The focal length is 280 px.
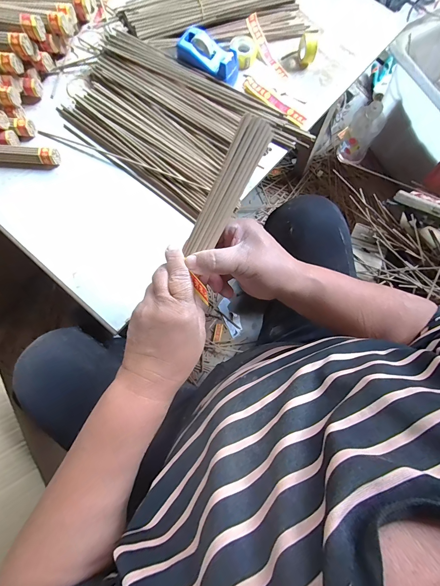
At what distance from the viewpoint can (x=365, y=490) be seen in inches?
5.59

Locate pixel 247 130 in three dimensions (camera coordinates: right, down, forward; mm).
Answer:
(23, -138, 237)

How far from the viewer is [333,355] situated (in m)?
0.234

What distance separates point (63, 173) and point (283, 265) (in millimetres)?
410

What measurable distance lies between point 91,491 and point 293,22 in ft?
2.542

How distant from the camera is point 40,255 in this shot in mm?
422

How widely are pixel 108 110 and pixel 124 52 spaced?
0.096 meters

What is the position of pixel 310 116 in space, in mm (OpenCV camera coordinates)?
(156, -304, 481)

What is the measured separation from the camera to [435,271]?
1.976 feet

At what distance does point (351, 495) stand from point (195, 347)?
15.3cm

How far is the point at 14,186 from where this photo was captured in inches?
17.54

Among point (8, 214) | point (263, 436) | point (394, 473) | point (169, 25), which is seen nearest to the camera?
point (394, 473)

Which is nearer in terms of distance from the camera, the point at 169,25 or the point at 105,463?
the point at 105,463

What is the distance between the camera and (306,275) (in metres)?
0.270

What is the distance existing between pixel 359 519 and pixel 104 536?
0.629 feet

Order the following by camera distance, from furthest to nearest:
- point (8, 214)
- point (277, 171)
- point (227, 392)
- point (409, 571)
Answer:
point (277, 171) → point (8, 214) → point (227, 392) → point (409, 571)

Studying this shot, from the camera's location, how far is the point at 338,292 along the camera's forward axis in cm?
27.9

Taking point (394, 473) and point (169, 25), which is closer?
point (394, 473)

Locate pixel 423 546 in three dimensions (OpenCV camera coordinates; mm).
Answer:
(92, 115, 127)

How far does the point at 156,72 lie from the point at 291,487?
59.0 centimetres

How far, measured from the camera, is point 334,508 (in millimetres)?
138

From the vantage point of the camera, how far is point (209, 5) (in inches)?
19.47

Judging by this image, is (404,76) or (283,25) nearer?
(283,25)
